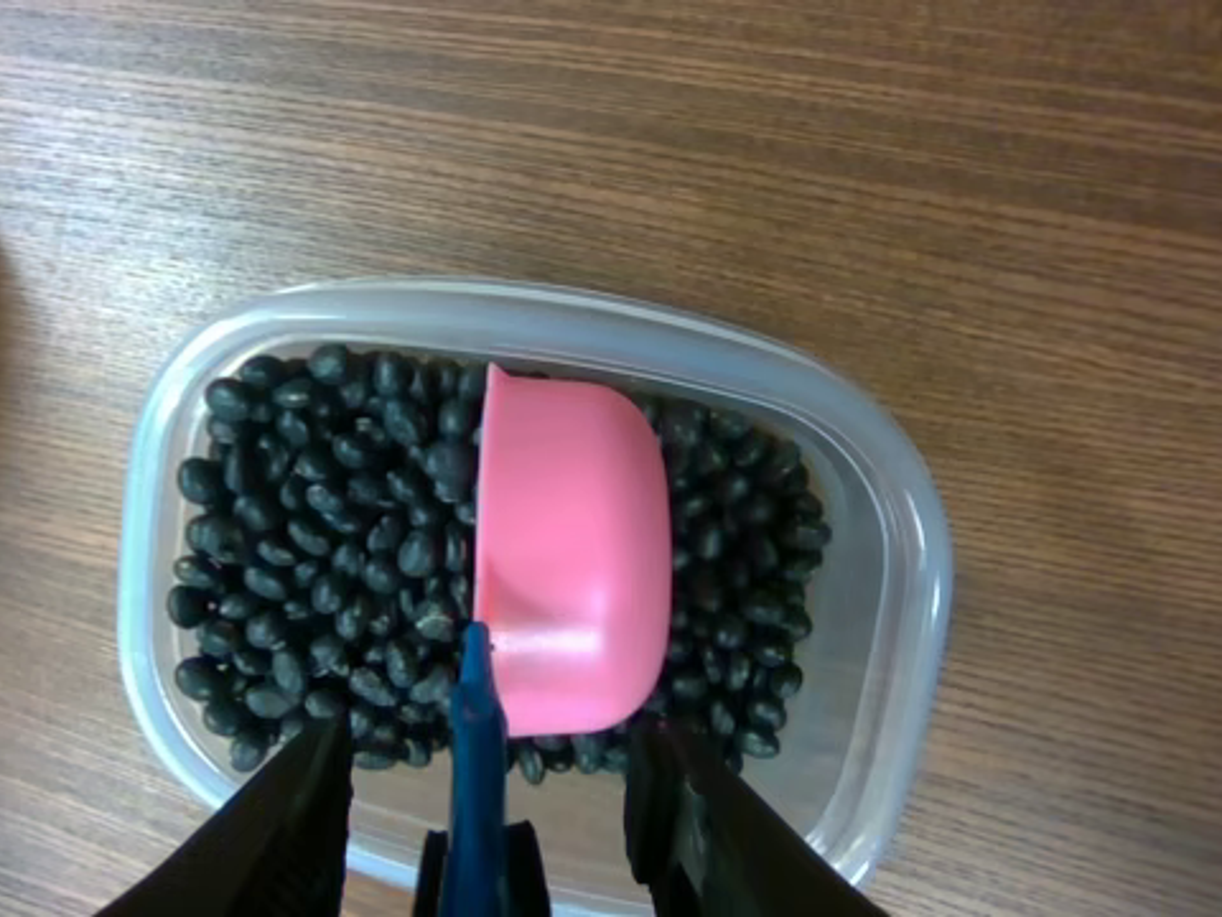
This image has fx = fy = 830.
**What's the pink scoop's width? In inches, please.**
Just about 1.4 in.

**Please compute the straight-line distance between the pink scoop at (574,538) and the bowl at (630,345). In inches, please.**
Just about 1.4 in.

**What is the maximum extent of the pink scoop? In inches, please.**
2.6 in.

